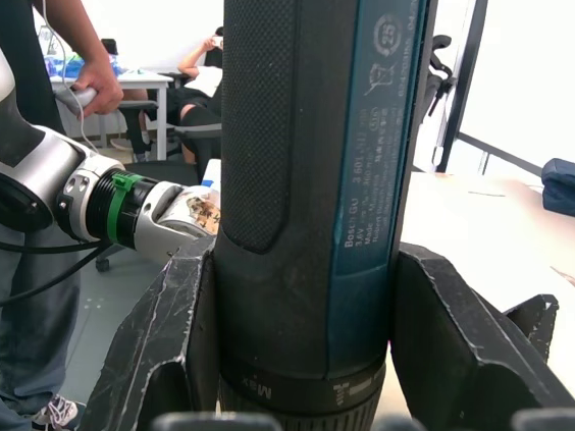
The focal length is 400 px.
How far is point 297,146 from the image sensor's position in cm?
6.3

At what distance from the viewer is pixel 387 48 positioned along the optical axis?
6.1 centimetres

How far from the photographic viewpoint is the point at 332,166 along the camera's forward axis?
0.063 m

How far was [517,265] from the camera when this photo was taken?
0.442 metres

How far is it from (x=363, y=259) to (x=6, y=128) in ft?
0.933

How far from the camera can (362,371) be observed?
0.080m

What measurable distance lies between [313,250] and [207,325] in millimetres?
23

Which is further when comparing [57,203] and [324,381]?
[57,203]

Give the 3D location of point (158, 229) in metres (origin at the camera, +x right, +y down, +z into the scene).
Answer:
(-0.088, 0.010, 0.273)

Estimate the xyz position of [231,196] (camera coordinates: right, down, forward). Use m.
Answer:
(-0.010, -0.003, 0.072)

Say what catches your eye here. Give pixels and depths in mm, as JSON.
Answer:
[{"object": "person", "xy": [58, 23], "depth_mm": 676}]

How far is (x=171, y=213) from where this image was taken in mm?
277

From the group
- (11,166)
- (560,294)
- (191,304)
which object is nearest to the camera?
(191,304)

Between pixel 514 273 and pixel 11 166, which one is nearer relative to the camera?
pixel 11 166

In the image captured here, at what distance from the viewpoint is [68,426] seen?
0.889m

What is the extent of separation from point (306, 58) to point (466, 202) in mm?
625

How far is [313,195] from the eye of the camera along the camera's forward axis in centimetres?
6.5
